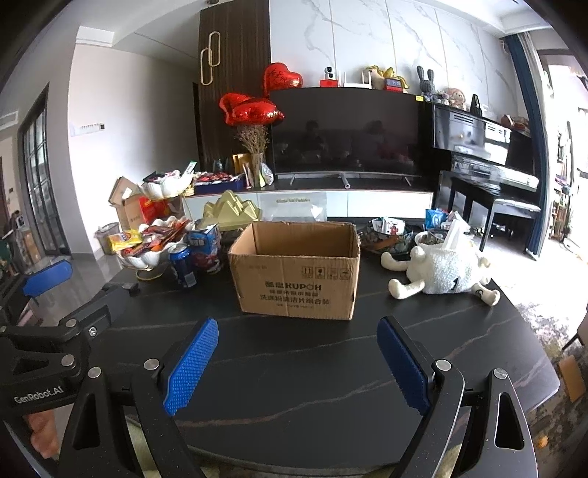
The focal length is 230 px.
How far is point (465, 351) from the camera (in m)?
0.33
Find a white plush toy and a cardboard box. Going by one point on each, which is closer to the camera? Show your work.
White plush toy: pixel (436, 269), depth: about 45.2 cm
Cardboard box: pixel (290, 269), depth: about 40.1 cm
Depths: 40.1 < 45.2
Answer: cardboard box
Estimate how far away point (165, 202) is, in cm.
254.2
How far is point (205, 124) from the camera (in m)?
1.68
